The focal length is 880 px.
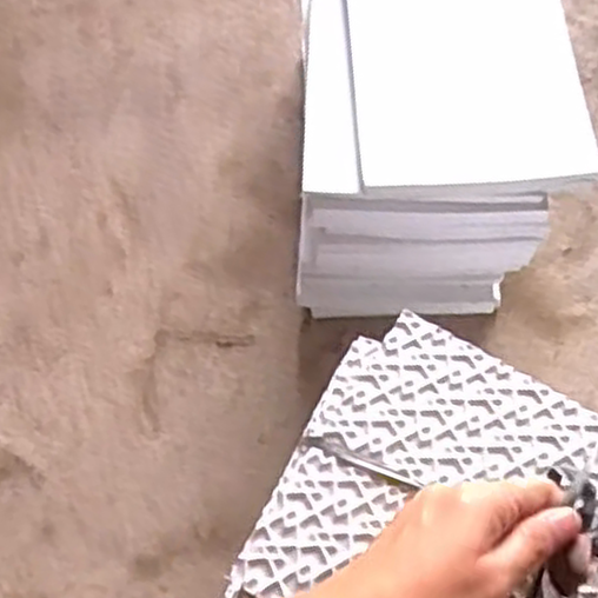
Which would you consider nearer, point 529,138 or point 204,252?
point 529,138

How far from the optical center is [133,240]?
750mm

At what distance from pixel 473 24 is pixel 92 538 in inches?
17.99

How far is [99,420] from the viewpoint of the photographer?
0.68m

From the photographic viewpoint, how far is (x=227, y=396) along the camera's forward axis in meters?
0.69

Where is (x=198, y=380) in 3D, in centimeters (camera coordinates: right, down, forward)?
(-7.8, 6.3, 69.1)

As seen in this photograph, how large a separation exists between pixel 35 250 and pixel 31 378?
11.8 cm

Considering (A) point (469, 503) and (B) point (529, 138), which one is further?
(B) point (529, 138)

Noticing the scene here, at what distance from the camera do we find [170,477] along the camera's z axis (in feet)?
2.15

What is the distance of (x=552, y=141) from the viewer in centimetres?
56.8

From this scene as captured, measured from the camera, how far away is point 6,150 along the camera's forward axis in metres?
0.80

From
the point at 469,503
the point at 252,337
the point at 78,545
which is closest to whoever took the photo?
the point at 469,503

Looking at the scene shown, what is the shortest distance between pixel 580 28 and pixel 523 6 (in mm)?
234

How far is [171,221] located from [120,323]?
0.10 meters

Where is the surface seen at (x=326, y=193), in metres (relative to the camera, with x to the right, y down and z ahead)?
(0.018, -0.069, 0.573)

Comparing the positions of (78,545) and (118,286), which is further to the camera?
(118,286)

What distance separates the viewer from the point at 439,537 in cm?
33.1

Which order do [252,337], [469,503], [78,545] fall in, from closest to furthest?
[469,503] → [78,545] → [252,337]

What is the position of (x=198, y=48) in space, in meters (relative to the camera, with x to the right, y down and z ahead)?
(-0.097, -0.240, 0.845)

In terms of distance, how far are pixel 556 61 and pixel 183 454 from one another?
389 millimetres

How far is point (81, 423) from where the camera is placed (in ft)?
2.23

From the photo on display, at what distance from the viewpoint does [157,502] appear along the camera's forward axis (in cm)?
64.8

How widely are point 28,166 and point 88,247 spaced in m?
0.11
